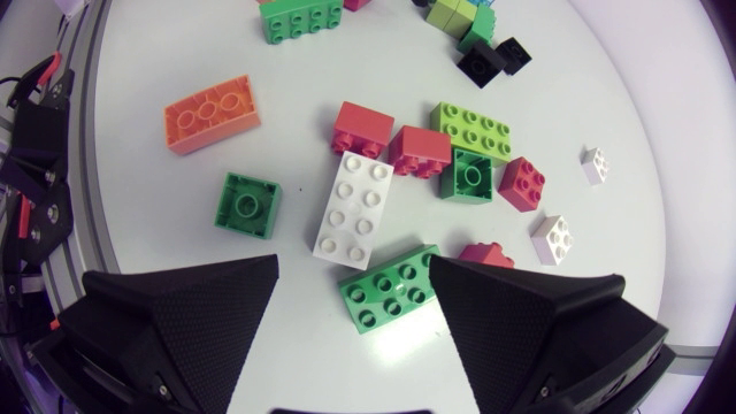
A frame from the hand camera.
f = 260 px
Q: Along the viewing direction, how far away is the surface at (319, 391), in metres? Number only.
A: 0.139
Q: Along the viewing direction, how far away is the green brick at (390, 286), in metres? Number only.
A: 0.139
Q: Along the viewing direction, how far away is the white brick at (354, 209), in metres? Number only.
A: 0.146
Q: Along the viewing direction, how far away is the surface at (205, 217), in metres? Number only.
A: 0.148
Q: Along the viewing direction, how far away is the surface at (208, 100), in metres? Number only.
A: 0.145
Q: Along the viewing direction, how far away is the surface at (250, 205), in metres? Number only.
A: 0.144
